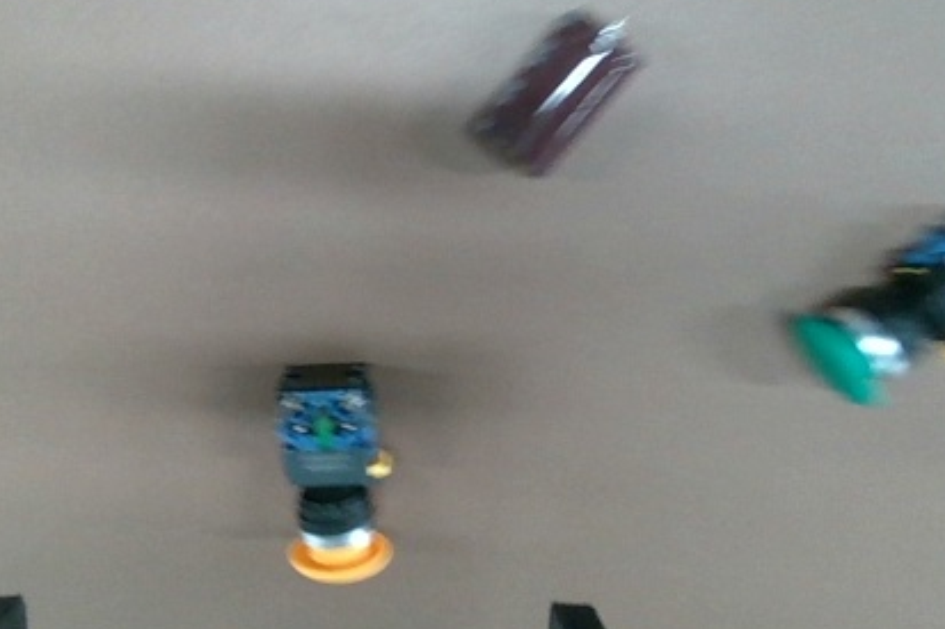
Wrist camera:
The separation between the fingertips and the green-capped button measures twenty-six centimetres.
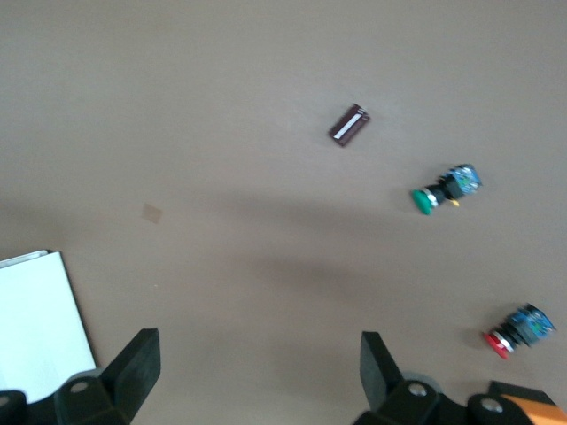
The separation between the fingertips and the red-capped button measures forty-four centimetres.
